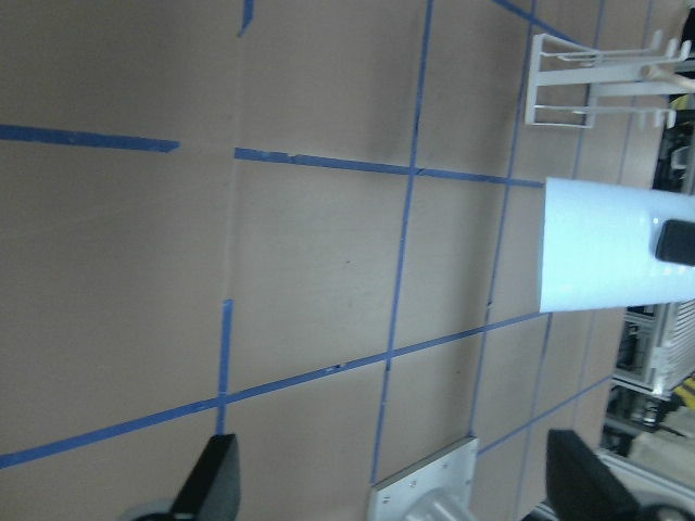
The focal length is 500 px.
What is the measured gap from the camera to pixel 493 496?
975 mm

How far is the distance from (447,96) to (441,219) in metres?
0.162

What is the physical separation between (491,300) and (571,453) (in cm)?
72.3

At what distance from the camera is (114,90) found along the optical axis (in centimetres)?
37.8

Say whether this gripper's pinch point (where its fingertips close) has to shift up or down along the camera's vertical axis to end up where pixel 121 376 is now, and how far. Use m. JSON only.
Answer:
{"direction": "down", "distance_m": 0.038}

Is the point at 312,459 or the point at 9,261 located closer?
the point at 9,261

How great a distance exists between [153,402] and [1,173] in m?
0.222

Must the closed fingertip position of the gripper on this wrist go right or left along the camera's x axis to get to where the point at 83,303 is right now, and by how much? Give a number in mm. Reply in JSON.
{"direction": "left", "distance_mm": 220}

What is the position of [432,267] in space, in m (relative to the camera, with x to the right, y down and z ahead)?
(0.114, 0.007, 0.700)

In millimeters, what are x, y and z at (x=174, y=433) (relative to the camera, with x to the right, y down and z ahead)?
(-163, 159, 467)

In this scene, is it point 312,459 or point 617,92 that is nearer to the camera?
point 312,459

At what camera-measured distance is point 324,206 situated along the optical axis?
542mm

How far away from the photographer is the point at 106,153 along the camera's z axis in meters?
0.383

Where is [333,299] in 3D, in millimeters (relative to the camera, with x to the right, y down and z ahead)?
(-19, 42, 578)

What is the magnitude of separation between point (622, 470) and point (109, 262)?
1.675 m

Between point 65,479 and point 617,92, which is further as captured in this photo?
point 617,92

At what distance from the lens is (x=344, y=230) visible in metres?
0.571

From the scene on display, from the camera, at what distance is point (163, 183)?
417 millimetres

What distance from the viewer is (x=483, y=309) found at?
0.820m

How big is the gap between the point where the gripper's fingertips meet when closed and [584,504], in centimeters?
5.9

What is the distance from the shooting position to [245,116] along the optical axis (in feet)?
1.503

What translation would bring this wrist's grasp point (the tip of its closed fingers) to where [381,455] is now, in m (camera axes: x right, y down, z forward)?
(0.031, 0.209, 0.536)

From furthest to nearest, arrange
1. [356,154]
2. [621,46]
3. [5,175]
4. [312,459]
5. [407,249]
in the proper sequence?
[621,46] → [407,249] → [312,459] → [356,154] → [5,175]

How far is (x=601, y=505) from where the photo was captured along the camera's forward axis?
0.113 metres

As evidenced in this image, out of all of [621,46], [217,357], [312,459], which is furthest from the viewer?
[621,46]

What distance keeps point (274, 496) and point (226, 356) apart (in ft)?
0.636

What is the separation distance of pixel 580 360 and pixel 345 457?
75.1 cm
